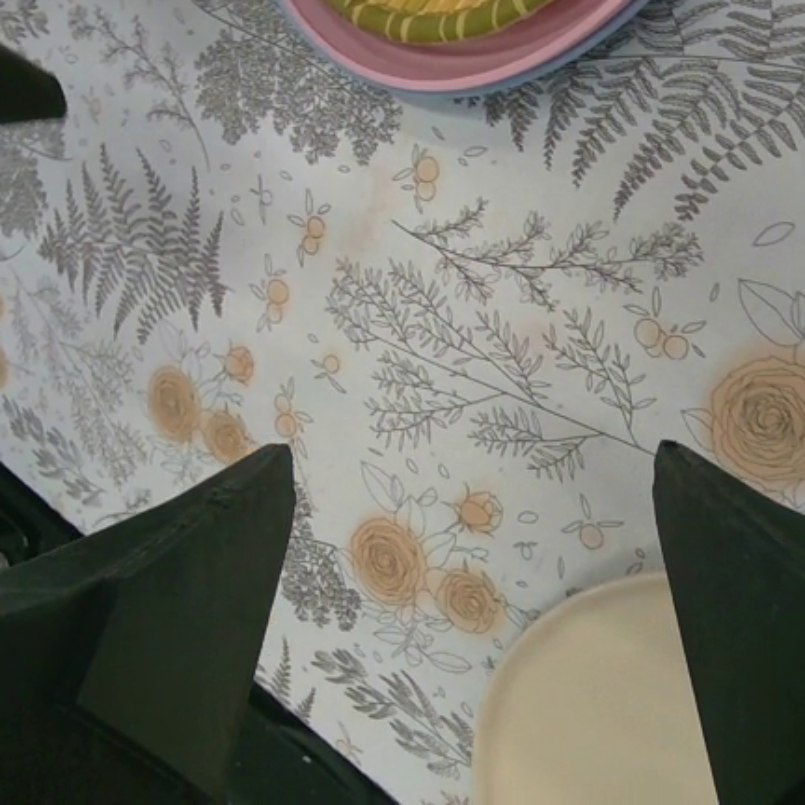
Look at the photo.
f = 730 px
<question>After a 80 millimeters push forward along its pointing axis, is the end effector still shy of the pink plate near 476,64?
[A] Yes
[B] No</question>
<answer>A</answer>
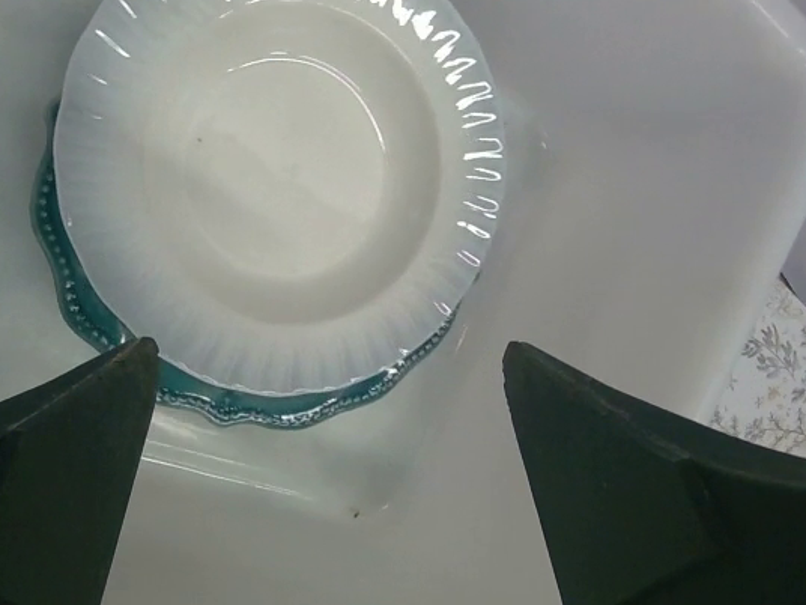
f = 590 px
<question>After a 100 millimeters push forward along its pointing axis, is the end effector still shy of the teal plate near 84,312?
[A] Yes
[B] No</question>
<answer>B</answer>
